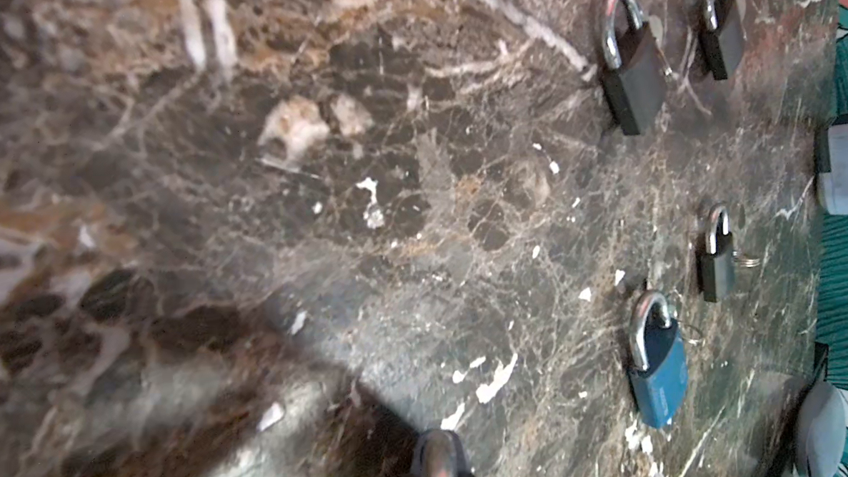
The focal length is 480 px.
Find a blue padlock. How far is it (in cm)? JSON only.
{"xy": [659, 377], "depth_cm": 22.1}
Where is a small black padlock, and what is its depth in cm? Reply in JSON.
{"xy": [635, 67], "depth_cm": 18.2}
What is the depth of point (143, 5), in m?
0.084
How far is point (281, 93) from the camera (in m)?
0.102
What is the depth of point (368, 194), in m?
0.119
